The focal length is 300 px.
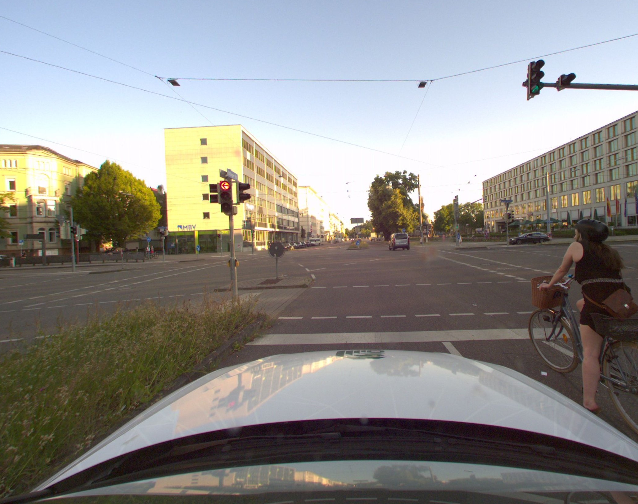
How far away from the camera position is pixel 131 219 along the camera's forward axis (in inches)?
2058

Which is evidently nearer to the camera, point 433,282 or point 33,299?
point 433,282

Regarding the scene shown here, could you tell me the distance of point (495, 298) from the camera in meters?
7.05

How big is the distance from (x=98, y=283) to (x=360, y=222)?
34627mm

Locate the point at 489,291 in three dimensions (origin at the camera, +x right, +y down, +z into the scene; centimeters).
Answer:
(481, 111, 785)

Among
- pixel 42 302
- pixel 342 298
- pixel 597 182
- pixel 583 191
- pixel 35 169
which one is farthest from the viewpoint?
pixel 583 191

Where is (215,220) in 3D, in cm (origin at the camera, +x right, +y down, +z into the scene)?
(-1808, -572, 5609)

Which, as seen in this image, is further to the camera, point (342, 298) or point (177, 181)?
point (177, 181)

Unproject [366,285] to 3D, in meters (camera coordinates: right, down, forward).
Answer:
(1.66, 1.11, 9.90)

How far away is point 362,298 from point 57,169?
62722 millimetres

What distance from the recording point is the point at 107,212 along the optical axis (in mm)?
48199

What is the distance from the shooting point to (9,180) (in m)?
49.6

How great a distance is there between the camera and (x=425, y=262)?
16642 millimetres

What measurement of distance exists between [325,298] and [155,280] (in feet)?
37.8

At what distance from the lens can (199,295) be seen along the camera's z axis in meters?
10.3

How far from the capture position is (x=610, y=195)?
5464 centimetres

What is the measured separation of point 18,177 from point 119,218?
13.0 meters

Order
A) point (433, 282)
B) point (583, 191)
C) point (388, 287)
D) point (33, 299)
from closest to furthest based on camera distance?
1. point (388, 287)
2. point (433, 282)
3. point (33, 299)
4. point (583, 191)

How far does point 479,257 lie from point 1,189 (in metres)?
64.7

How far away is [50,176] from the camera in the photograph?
51.3 m

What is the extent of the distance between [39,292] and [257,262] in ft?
39.2

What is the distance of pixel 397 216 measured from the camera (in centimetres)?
5949

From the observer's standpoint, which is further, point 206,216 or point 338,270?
point 206,216
